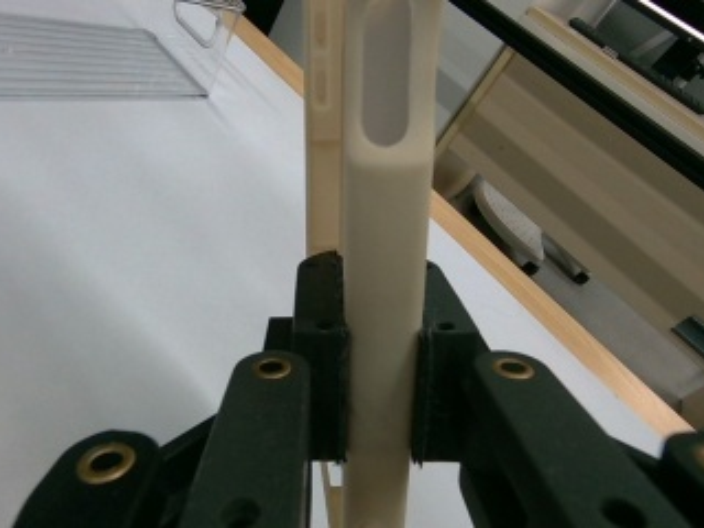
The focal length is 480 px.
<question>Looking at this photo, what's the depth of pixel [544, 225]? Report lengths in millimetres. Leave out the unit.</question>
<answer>1392</answer>
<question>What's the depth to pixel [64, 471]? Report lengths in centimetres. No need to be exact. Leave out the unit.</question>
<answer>5</answer>
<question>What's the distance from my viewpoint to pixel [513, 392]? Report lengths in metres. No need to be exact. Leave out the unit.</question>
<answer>0.07</answer>
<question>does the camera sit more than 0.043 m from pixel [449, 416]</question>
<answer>Yes.</answer>
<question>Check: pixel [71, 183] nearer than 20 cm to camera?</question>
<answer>No.</answer>
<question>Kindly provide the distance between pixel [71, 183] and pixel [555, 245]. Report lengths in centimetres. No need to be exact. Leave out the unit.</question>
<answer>207</answer>
